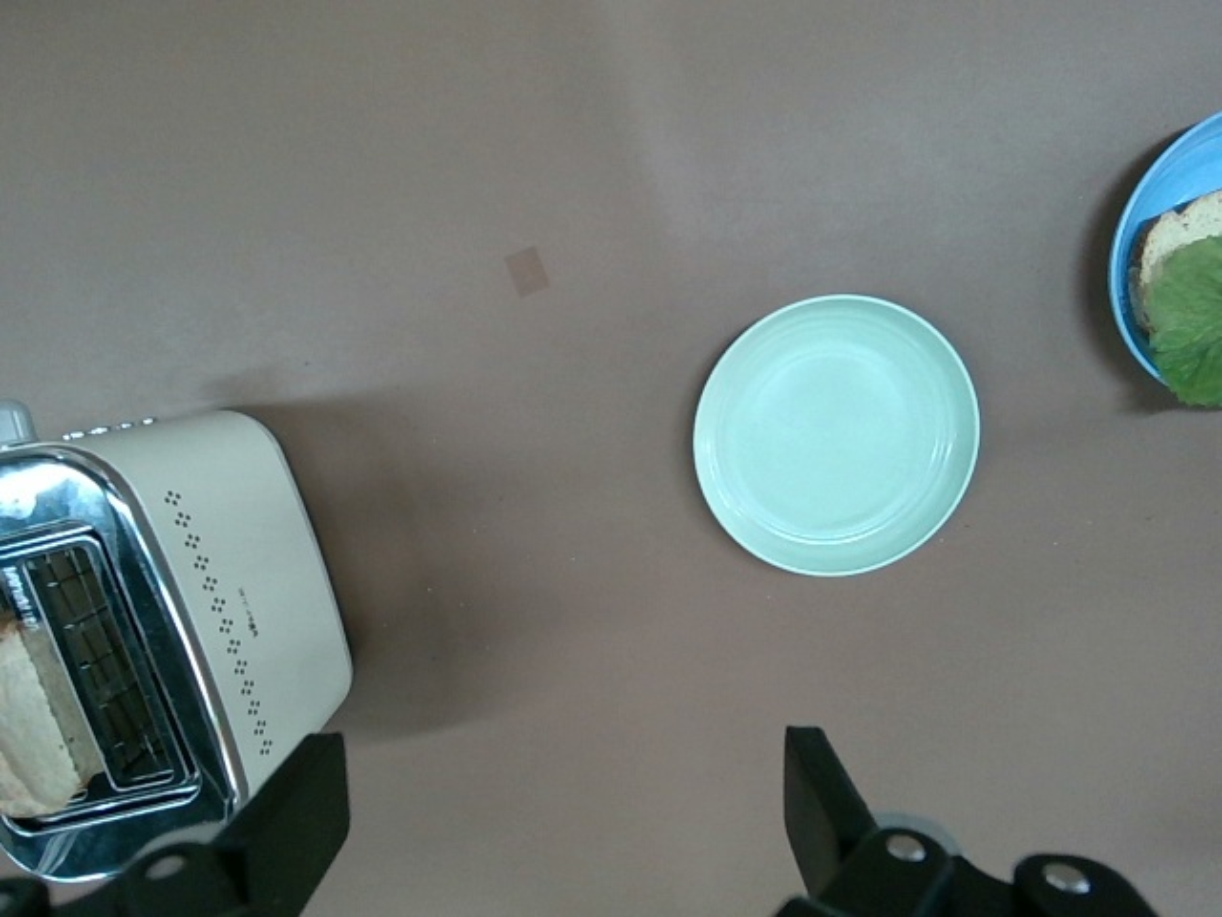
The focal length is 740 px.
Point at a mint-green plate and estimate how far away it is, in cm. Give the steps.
Position in the image: (839, 432)
Edges: (692, 435), (980, 435)
Apparent size = 980 - 692 = 288 px
Real size ~ 20.2 cm
Depth = focal length * real size / apparent size = 740 * 20.2 / 288 = 51.9 cm
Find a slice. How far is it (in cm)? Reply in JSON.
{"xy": [29, 717], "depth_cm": 39.0}
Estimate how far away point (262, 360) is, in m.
0.542
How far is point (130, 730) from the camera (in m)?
0.418
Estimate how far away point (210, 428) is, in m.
0.487
